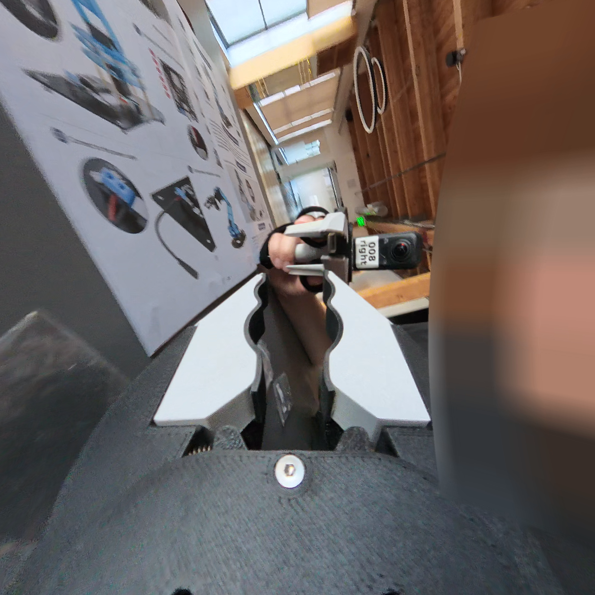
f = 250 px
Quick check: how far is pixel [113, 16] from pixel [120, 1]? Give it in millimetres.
19
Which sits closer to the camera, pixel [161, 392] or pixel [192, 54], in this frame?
pixel [161, 392]
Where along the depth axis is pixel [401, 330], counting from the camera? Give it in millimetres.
91
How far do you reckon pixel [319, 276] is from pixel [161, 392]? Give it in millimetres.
200
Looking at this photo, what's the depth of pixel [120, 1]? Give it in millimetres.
155
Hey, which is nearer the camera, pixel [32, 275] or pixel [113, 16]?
pixel [32, 275]
